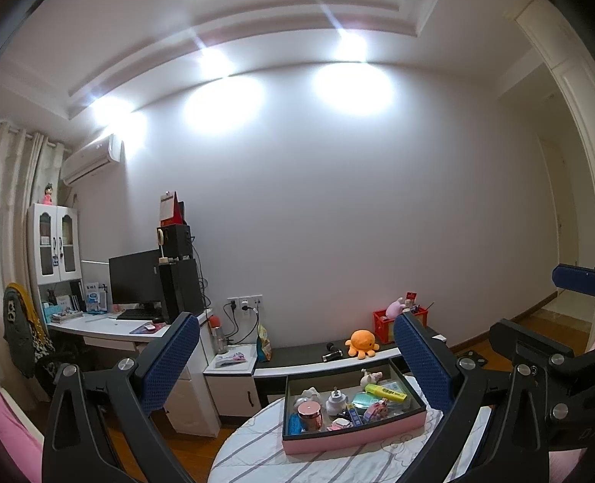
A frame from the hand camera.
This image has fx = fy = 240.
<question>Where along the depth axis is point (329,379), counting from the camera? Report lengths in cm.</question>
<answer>About 52.8cm</answer>
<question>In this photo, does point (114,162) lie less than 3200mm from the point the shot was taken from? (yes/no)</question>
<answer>Yes</answer>
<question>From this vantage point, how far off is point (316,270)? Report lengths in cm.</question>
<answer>About 150.2cm</answer>
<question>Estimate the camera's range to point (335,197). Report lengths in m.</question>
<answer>About 1.513m</answer>
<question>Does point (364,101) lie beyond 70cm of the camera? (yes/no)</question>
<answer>Yes</answer>
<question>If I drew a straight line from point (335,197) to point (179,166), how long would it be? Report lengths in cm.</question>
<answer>About 114.7cm</answer>
